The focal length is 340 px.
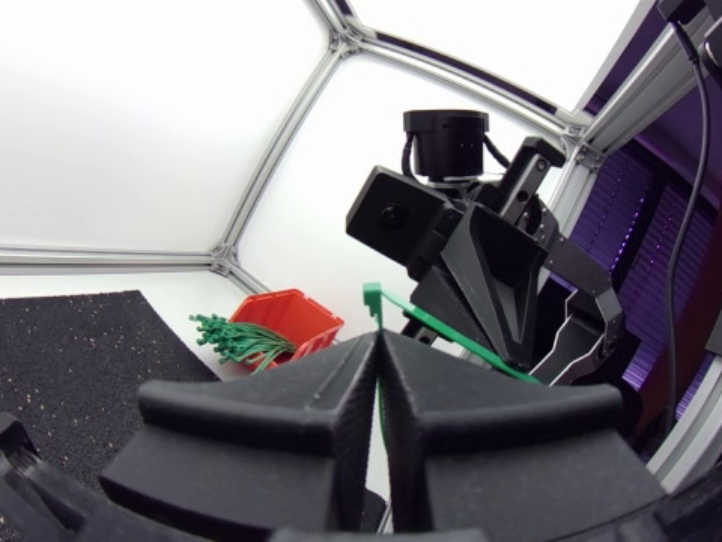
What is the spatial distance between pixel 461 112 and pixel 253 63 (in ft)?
2.125

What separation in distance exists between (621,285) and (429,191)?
2.583 m

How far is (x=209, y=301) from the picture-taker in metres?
0.754

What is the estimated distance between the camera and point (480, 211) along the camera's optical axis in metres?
0.154

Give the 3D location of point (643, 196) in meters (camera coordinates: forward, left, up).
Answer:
(2.008, -2.268, 0.555)

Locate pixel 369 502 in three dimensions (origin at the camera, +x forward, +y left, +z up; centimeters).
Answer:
(41.5, -0.7, -33.7)

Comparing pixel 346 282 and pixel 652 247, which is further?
pixel 652 247

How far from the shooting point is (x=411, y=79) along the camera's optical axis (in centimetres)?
79.2

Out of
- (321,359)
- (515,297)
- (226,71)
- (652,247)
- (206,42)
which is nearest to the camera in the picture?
(321,359)

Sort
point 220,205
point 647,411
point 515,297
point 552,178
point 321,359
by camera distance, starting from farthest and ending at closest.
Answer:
point 647,411 → point 220,205 → point 552,178 → point 515,297 → point 321,359

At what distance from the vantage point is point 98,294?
0.483m

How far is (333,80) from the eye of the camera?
33.72 inches

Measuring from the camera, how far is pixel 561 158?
0.486ft

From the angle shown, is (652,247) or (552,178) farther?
(652,247)

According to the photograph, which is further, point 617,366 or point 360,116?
point 617,366

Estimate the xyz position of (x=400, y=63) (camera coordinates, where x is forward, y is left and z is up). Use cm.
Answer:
(79.6, -10.3, 55.7)

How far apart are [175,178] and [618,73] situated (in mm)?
2388

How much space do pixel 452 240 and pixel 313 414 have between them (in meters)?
0.133

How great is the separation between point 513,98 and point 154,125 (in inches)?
31.99

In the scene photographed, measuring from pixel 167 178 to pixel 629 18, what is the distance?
35.59 inches

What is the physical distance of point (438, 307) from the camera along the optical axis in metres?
0.151

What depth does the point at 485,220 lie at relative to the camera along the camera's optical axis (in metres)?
0.155

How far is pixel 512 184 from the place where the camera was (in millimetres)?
168
